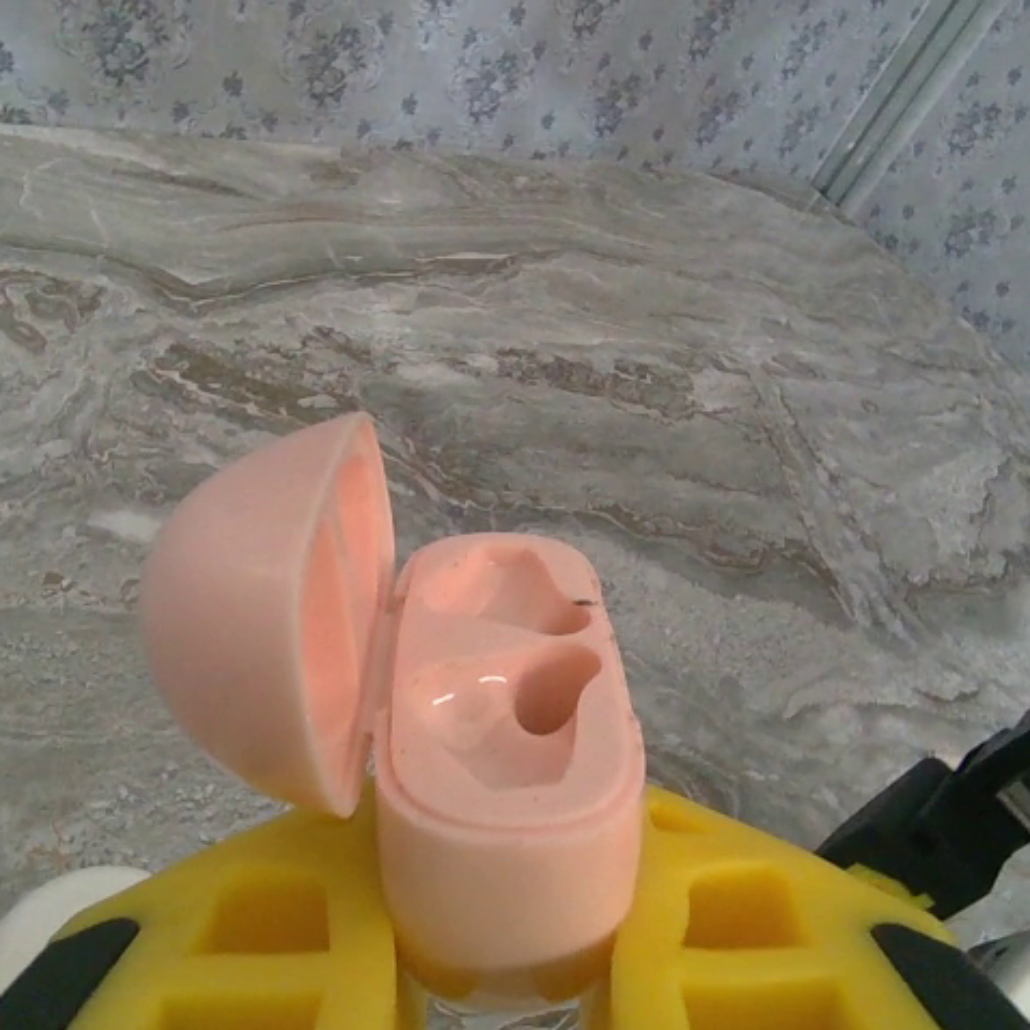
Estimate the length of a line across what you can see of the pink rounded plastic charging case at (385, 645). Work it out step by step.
True size ≈ 4.6 cm
Opposite edges: (220, 471), (630, 902)
Size in the image = sqrt((630 - 220)^2 + (902 - 471)^2) = 595 px
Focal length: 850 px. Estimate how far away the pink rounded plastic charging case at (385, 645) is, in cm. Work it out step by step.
Distance = focal length * true size / size in the image = 850 * 4.6 / 595 = 6.6 cm
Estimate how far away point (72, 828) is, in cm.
21.6
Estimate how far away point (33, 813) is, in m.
0.21
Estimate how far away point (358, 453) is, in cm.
8.3
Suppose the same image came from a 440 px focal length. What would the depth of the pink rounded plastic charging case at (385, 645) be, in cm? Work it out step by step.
Distance = focal length * true size / size in the image = 440 * 4.6 / 595 = 3.4 cm
